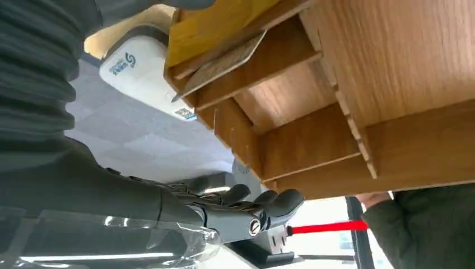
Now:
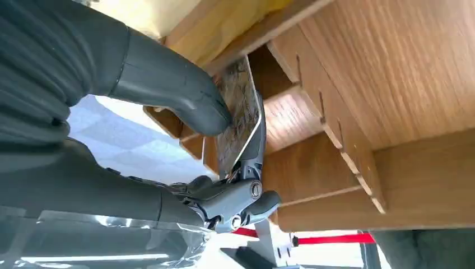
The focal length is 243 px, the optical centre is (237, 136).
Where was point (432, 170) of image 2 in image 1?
[420, 141]
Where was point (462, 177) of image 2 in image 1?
[445, 146]
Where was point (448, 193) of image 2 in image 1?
[433, 160]
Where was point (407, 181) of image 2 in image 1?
[398, 152]
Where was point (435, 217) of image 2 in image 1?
[422, 180]
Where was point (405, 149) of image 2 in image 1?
[397, 125]
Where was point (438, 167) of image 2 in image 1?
[425, 139]
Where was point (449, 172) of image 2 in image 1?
[434, 142]
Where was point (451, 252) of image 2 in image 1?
[434, 235]
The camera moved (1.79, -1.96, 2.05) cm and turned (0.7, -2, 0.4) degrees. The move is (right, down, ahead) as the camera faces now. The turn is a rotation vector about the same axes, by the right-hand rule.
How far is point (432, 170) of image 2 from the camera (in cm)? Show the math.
Same point in image 1: (420, 141)
Lens distortion: small
Corrected for the turn = (420, 141) rotated by (-0.7, 2, -0.4) degrees = (434, 143)
Shift in y = 143 - 170 = -27 px
Pixels from centre = 143 - 136 = 7 px
Depth = (focal length * move down - pixels from centre * move ahead) / shift = (243 * (-1.96) - 7 * 2.05) / (-27) = (-476.28 - 14.35) / (-27) = -490.63 / (-27) = 18.2 cm
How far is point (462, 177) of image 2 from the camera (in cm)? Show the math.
Same point in image 1: (445, 146)
Lens distortion: small
Corrected for the turn = (445, 146) rotated by (-0.7, 2, -0.4) degrees = (460, 148)
Shift in y = 148 - 177 = -29 px
Pixels from centre = 148 - 136 = 12 px
Depth = (focal length * move down - pixels from centre * move ahead) / shift = (243 * (-1.96) - 12 * 2.05) / (-29) = (-476.28 - 24.6) / (-29) = -500.88 / (-29) = 17.3 cm
